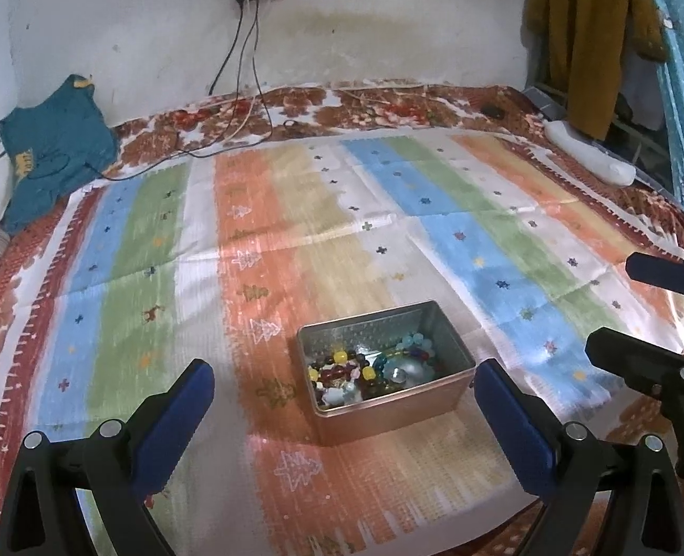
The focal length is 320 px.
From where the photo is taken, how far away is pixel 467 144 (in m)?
0.834

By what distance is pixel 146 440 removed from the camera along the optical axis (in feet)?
0.211

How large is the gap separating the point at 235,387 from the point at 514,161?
89.2 centimetres

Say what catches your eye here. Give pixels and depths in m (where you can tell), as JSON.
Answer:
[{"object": "floral bedspread", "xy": [391, 106], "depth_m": 0.949}, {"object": "striped mat", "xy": [286, 243], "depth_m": 0.478}, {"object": "teal garment", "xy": [54, 148]}, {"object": "copper-coloured metal tin", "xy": [393, 413], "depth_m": 0.250}]

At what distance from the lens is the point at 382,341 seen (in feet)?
1.088

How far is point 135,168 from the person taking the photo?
68.9cm

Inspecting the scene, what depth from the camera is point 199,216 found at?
527 mm

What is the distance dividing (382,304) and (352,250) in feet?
0.348

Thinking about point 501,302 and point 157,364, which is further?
point 501,302

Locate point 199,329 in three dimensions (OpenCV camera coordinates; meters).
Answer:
(-0.167, 0.060, 0.350)

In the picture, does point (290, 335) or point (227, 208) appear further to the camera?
point (227, 208)

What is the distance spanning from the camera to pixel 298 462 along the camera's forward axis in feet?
0.807

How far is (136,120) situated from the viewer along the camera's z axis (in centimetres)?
83.7

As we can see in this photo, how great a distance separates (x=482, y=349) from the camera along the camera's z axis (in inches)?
13.04

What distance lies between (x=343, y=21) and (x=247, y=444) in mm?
1193

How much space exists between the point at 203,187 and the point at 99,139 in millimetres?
520

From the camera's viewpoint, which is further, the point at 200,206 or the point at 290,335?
the point at 200,206

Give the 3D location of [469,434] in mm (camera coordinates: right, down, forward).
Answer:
(119, 147, 260)
